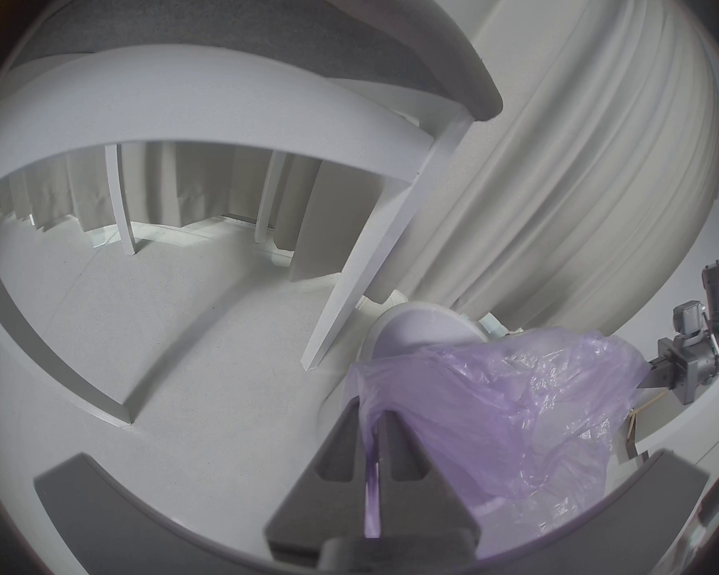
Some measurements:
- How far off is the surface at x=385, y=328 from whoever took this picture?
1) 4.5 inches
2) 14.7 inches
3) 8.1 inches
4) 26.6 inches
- 3
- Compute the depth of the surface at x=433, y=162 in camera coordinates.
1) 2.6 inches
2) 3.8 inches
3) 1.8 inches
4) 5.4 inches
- 4
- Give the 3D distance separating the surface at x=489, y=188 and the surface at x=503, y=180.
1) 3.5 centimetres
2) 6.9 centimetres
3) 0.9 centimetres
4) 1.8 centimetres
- 1
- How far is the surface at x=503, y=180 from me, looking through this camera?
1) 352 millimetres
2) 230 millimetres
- 1
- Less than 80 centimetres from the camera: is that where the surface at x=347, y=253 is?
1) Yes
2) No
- 1
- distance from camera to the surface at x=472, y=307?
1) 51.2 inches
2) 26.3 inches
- 2
